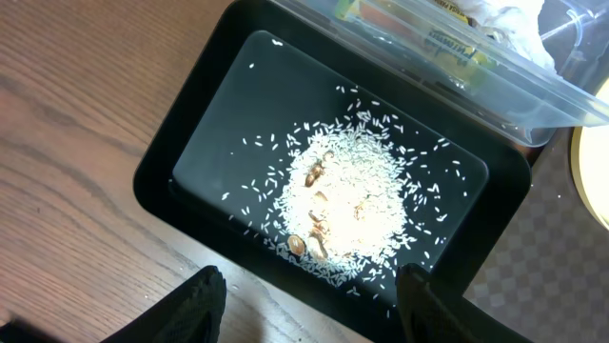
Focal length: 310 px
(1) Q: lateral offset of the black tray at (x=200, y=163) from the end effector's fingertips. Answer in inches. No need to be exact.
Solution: 4 to the left
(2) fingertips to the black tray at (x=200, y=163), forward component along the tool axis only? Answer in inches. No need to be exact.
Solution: 7
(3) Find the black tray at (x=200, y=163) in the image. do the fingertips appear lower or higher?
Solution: lower
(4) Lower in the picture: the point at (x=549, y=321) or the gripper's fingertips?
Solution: the point at (x=549, y=321)
